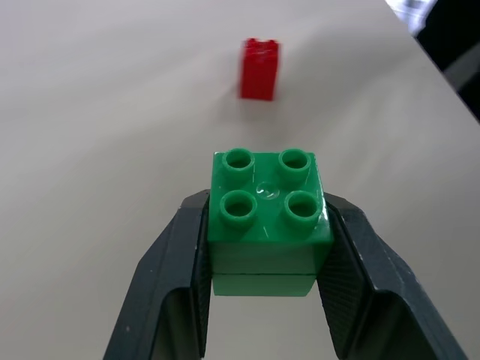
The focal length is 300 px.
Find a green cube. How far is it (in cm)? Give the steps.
Position in the image: (262, 214)
Endpoints: (208, 222), (328, 222)
Apparent size = 328 - 208 = 120 px
Actual size: about 3.1 cm
Depth = focal length * actual size / apparent size = 300 * 3.1 / 120 = 7.8 cm
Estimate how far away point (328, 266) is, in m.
0.078
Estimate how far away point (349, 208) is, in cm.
7.8
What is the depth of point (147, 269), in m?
0.062
